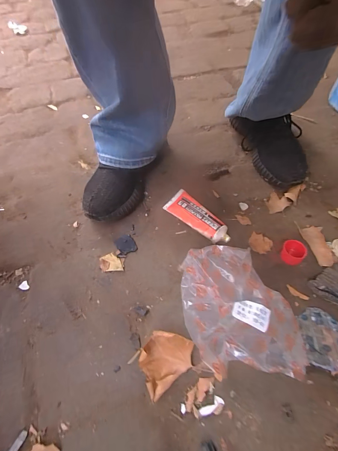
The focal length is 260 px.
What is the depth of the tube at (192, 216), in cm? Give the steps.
Edges: (171, 199), (230, 238)
Real size ≈ 13.1 cm
Apparent size = √((230 − 171)² + (238 − 199)²) = 71 px
Distance = focal length × real size / apparent size = 260 × 13.1 / 71 = 48.0 cm
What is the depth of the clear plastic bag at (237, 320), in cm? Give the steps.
Edges: (221, 245), (221, 374)
Real size ≈ 18.4 cm
Apparent size = 374 − 245 = 129 px
Distance = focal length × real size / apparent size = 260 × 18.4 / 129 = 37.1 cm
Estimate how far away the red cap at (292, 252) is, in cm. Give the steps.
Edges: (280, 252), (307, 252)
Real size ≈ 4.6 cm
Apparent size = 307 − 280 = 27 px
Distance = focal length × real size / apparent size = 260 × 4.6 / 27 = 44.3 cm
